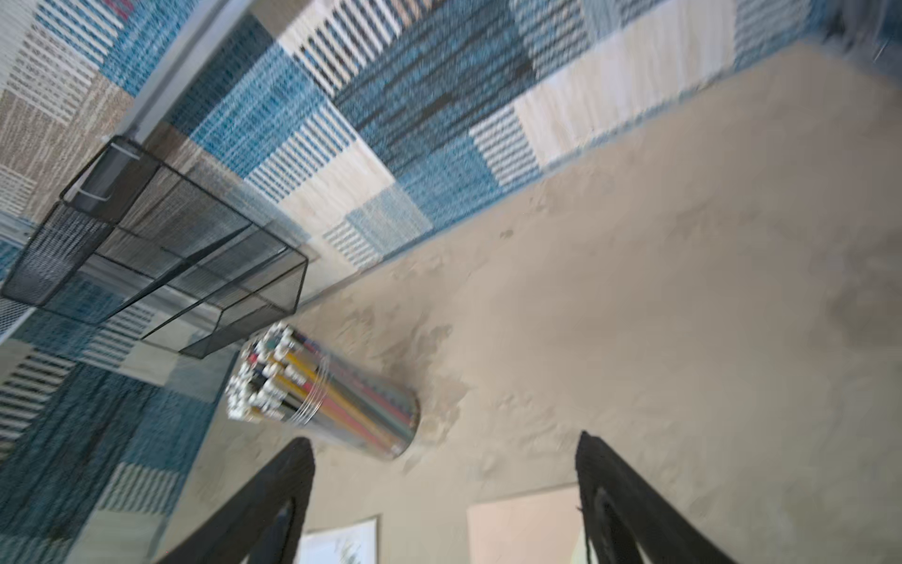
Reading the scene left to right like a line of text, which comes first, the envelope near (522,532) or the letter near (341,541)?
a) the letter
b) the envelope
a

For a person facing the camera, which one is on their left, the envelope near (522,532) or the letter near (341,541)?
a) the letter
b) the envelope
b

